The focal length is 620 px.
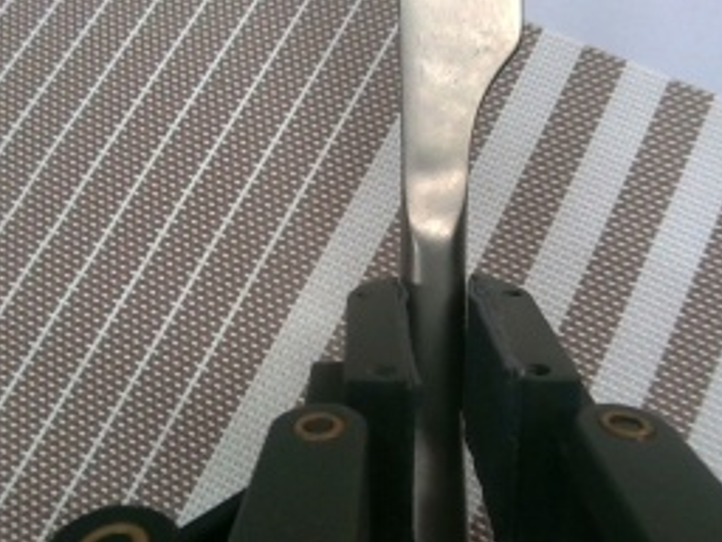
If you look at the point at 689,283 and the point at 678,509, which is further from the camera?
the point at 689,283

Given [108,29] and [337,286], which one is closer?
[337,286]

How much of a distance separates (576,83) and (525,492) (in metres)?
0.113

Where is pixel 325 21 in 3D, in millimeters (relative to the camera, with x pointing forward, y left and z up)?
(163, 9, 65)

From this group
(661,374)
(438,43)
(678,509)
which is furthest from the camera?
(661,374)

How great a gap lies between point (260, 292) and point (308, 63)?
0.061 meters

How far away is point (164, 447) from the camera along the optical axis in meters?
0.135

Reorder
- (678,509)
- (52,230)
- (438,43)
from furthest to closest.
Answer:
(52,230), (438,43), (678,509)

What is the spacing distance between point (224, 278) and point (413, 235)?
58mm

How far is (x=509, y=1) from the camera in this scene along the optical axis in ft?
0.334

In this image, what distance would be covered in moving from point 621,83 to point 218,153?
10.2 centimetres

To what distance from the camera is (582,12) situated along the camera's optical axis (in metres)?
0.159

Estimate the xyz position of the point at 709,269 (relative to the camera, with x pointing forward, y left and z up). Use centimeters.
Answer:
(13.8, -8.0, 0.0)

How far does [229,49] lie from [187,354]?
80 millimetres

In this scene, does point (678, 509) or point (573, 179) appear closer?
point (678, 509)

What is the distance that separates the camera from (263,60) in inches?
6.35

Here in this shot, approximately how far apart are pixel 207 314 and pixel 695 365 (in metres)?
0.110

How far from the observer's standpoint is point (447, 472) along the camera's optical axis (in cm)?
9.3

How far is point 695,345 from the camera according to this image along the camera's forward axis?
0.133 m

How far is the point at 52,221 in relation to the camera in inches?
6.02

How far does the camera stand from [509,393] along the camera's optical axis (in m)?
0.076

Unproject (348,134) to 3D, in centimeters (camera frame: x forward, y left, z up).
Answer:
(15.3, 0.3, 3.4)

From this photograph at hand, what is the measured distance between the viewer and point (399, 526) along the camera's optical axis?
0.077 metres
